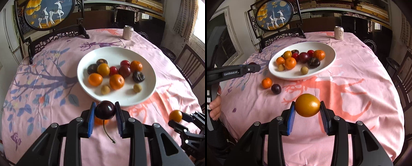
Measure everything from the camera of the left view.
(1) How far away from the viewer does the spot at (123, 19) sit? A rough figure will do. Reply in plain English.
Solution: From where the picture was taken, the spot at (123, 19) is about 226 cm away.
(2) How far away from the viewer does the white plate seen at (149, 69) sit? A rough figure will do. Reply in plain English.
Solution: From where the picture was taken, the white plate seen at (149, 69) is about 27 cm away.
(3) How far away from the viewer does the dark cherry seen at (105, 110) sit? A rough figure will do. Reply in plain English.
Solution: From where the picture was taken, the dark cherry seen at (105, 110) is about 10 cm away.
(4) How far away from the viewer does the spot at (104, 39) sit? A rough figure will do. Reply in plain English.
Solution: From where the picture was taken, the spot at (104, 39) is about 45 cm away.
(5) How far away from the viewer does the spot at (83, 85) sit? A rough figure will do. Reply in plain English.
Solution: From where the picture was taken, the spot at (83, 85) is about 21 cm away.
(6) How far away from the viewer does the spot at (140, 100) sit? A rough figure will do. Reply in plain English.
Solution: From where the picture was taken, the spot at (140, 100) is about 19 cm away.
